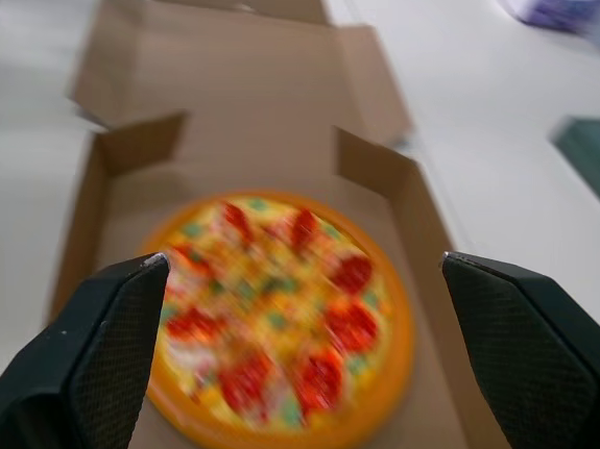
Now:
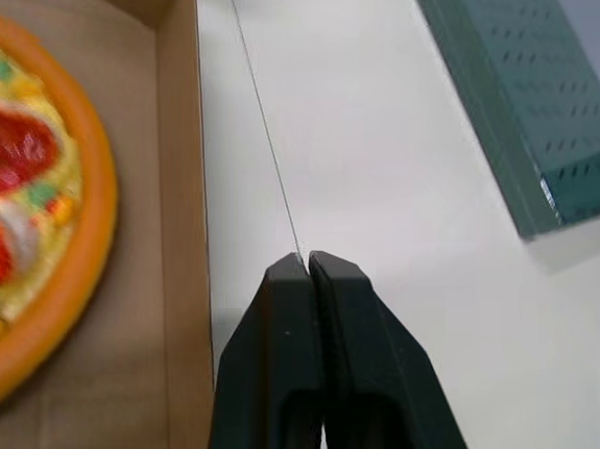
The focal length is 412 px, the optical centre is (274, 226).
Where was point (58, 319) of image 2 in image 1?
[399, 374]
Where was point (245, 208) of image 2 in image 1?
hidden
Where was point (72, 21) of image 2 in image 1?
[350, 199]
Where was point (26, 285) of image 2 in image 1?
[378, 354]
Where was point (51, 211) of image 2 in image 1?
[380, 311]
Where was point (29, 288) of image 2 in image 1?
[380, 355]
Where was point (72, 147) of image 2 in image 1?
[381, 273]
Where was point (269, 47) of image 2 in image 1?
[463, 198]
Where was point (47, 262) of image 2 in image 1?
[384, 340]
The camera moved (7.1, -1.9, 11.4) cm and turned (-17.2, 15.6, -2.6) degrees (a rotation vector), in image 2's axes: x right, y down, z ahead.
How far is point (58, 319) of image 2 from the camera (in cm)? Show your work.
In image 1: (399, 374)
Lens distortion: small
Corrected for the turn = (399, 374) rotated by (17.2, -15.6, 2.6) degrees = (275, 243)
Shift in x = 275 - 58 = 217 px
Pixels from centre = 275 - 274 = 1 px
Depth = (focal length × move right - pixels from centre × move ahead) / shift = (412 × 7.1 - 1 × 11.4) / 217 = (2925.2 - 11.4) / 217 = 2913.8 / 217 = 13.4 cm
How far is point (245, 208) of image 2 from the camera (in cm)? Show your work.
In image 1: hidden, so can't triangulate
Estimated depth ≈ 20.4 cm
